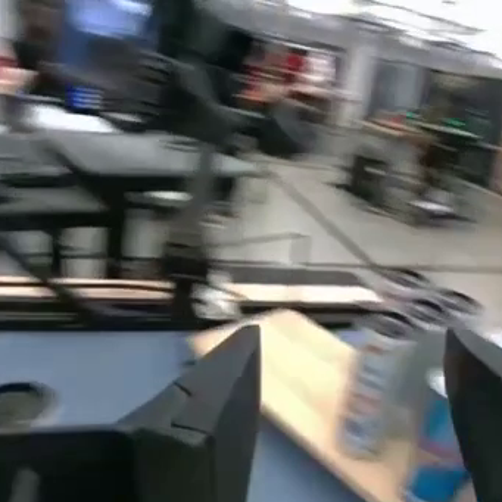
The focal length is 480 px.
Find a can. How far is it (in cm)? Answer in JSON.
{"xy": [382, 351], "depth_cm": 46.0}
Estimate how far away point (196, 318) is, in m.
0.763
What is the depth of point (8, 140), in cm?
127.1
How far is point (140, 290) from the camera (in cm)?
80.5
